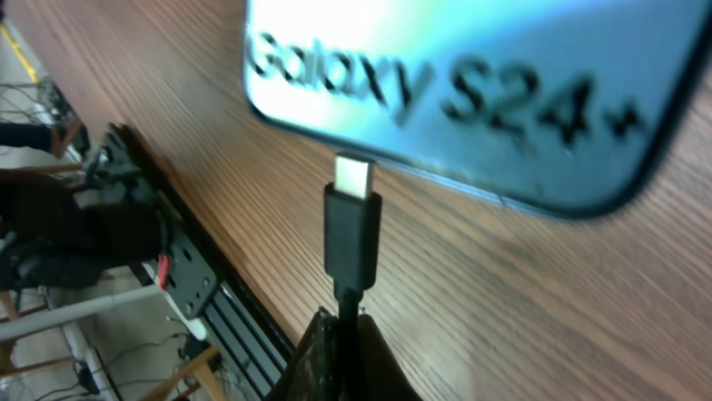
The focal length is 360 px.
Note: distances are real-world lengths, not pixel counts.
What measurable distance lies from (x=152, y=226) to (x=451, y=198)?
0.282 metres

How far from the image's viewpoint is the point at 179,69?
15.17 inches

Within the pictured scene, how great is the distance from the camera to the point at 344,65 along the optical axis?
0.064 metres

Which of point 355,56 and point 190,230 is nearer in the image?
point 355,56

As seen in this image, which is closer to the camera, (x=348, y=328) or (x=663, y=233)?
(x=348, y=328)

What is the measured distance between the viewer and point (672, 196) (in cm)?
19.5

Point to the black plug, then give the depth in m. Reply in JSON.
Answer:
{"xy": [353, 233], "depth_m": 0.083}

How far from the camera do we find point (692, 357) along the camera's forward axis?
0.196 m

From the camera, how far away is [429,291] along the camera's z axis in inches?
10.43

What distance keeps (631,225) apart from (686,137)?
0.053 m

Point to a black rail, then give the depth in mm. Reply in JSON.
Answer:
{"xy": [247, 334], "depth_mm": 330}

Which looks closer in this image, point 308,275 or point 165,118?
point 308,275

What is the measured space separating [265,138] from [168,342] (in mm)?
1775

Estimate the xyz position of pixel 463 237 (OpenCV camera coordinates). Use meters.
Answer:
(0.077, 0.027, 0.251)

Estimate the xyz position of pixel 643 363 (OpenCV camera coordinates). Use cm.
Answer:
(16.7, 9.5, 20.6)

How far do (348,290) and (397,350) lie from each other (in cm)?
21.9

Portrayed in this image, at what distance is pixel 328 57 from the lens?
66 mm

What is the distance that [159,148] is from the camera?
16.13 inches

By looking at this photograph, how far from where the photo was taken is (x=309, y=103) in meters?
0.070
